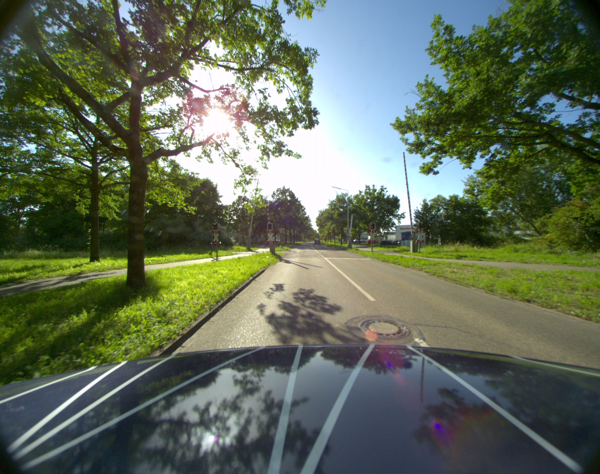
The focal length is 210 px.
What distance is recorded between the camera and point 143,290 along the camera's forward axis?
556 centimetres

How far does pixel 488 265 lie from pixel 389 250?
1386 cm

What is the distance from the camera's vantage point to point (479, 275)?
27.6 ft

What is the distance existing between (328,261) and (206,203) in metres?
30.3

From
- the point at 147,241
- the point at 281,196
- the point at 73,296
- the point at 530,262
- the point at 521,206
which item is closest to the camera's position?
the point at 73,296

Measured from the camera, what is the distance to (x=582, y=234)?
1401 centimetres

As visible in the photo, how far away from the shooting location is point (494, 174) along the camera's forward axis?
8079 millimetres

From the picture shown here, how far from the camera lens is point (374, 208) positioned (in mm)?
44088

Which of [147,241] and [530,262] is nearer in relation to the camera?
[530,262]

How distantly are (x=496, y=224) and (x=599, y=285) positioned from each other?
37.4 meters

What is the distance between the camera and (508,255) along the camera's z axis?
50.1 feet

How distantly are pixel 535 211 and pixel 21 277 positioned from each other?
50.5 metres

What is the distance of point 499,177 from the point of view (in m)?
8.10

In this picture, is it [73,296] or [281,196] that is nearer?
[73,296]

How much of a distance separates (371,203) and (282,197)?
21138 mm

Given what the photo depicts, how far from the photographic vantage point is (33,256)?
64.4 feet

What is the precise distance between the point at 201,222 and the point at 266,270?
2962 cm

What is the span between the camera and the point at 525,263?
1161 centimetres

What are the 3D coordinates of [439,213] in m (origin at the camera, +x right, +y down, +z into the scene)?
(25.32, -4.81, 38.50)

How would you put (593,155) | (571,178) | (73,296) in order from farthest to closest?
(571,178)
(593,155)
(73,296)

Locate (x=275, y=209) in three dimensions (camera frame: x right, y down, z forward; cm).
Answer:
(-590, -675, 4805)

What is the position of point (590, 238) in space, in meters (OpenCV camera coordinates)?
(18.83, -0.03, 13.73)

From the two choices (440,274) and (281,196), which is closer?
(440,274)
